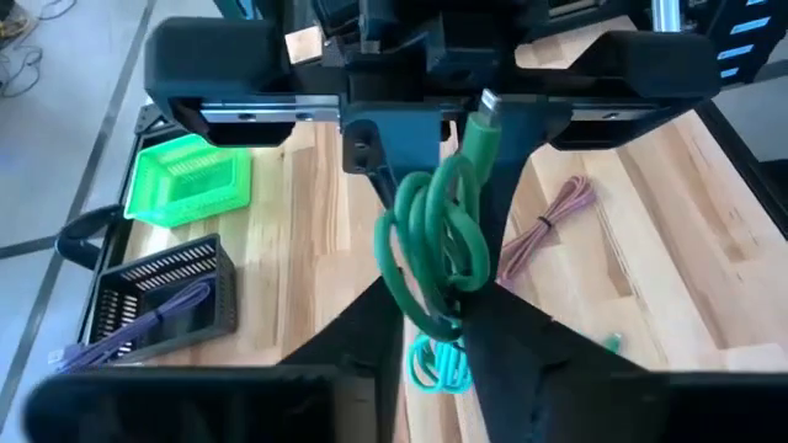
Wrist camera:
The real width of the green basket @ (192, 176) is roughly 16 centimetres.
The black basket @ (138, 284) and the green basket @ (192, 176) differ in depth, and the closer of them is the black basket.
